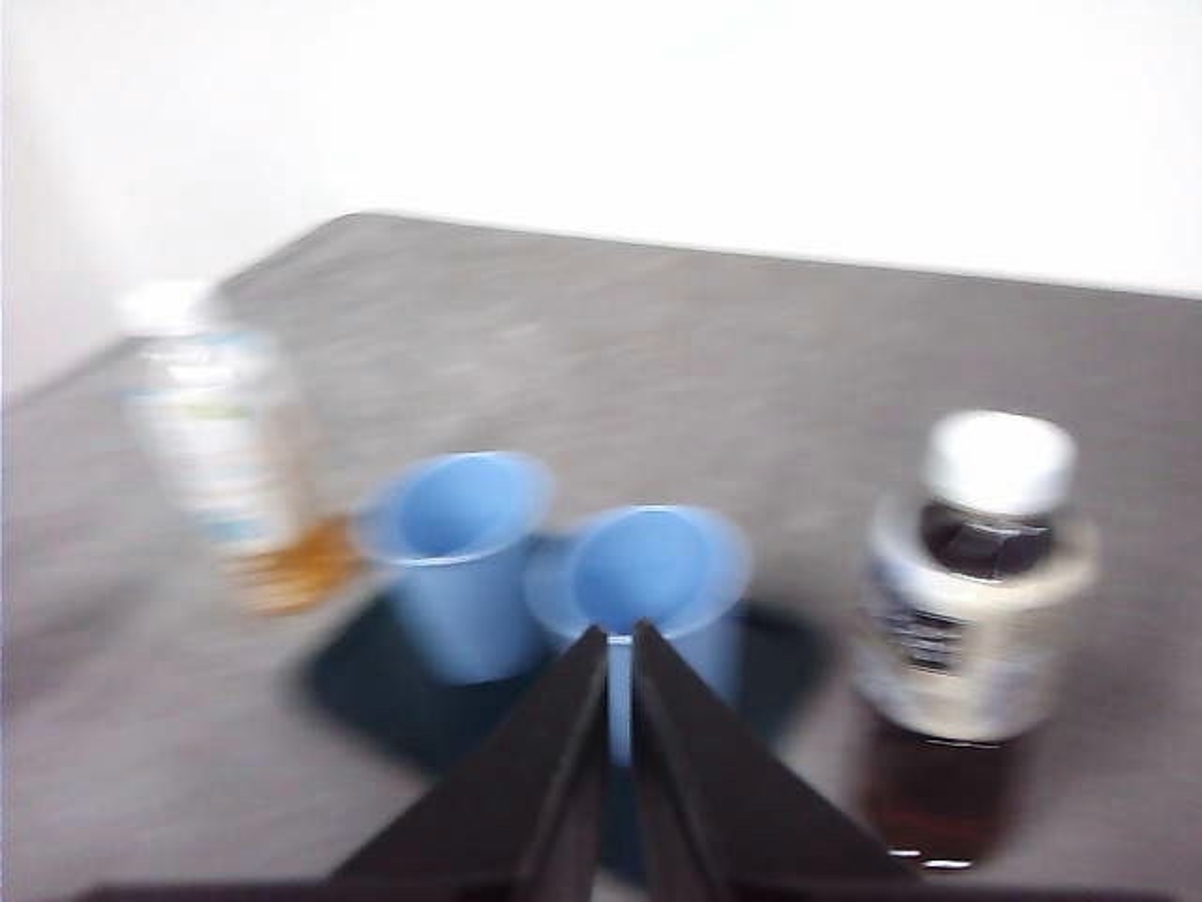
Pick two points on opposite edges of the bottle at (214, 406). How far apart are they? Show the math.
Actual size: about 21.0 cm
Edges: (162, 283), (301, 608)
Apparent size = sqrt((301 - 162)^2 + (608 - 283)^2) = 353 px
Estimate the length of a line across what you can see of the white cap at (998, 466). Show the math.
Actual size: about 3.1 cm
Edges: (992, 511), (1007, 414)
Apparent size = sqrt((1007 - 992)^2 + (511 - 414)^2) = 98 px
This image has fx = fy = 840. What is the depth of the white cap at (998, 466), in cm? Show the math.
Distance from the camera = focal length * actual size / apparent size = 840 * 3.1 / 98 = 26.6 cm
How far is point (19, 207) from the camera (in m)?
1.07
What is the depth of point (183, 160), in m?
1.15
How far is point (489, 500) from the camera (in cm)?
45.8
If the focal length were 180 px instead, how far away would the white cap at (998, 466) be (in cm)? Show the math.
Distance from the camera = focal length * actual size / apparent size = 180 * 3.1 / 98 = 5.7 cm
